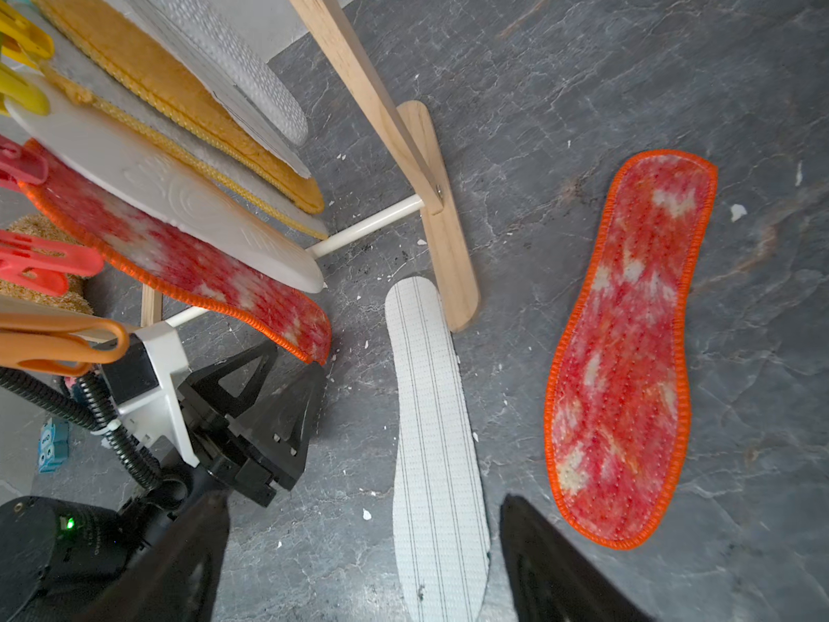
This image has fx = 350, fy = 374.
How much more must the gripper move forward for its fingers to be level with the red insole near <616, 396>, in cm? about 11.8 centimeters
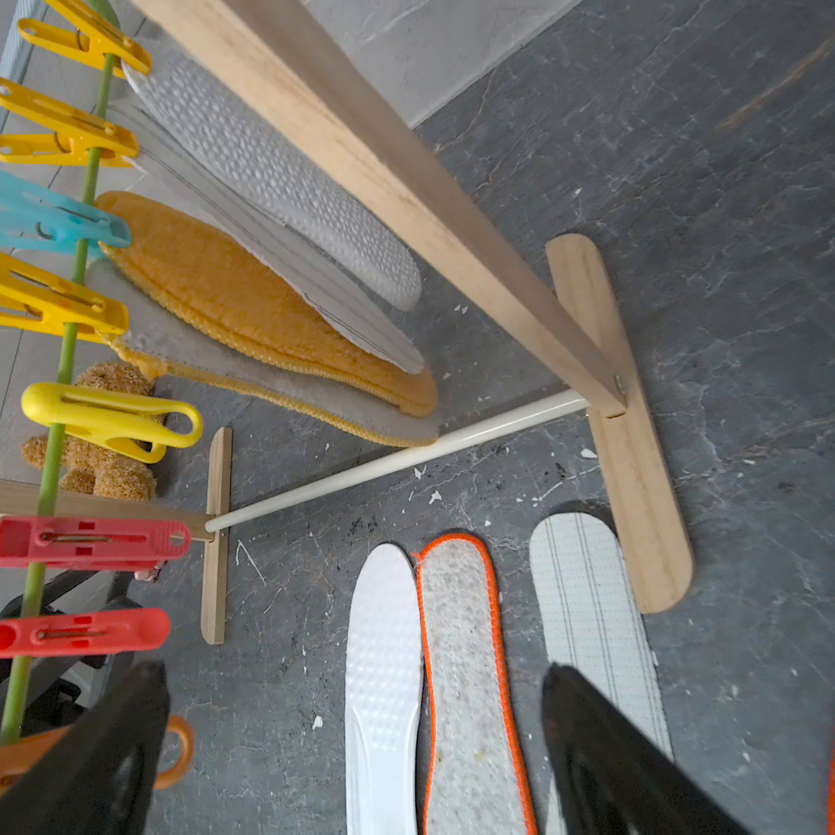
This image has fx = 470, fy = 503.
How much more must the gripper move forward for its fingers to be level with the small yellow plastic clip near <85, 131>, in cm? about 15.7 centimeters
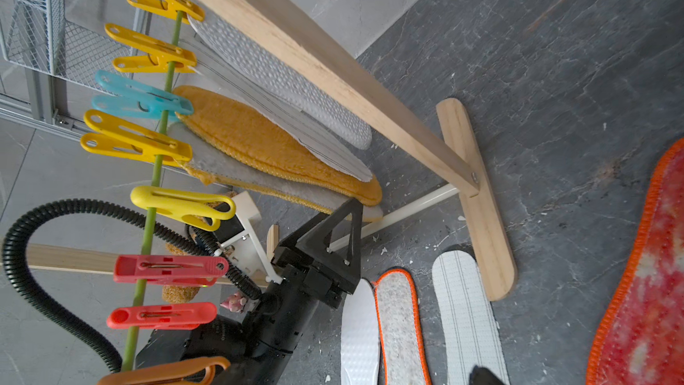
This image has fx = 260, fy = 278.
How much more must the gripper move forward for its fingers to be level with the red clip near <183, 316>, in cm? about 5.4 centimeters
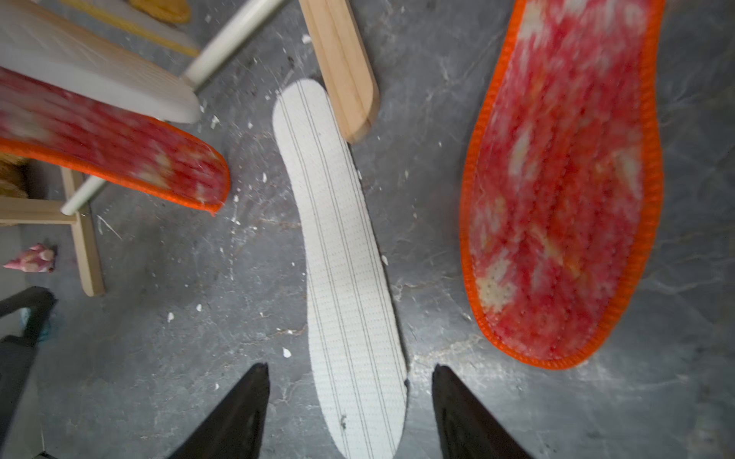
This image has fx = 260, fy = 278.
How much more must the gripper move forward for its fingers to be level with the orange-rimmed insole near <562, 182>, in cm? about 5.7 centimeters
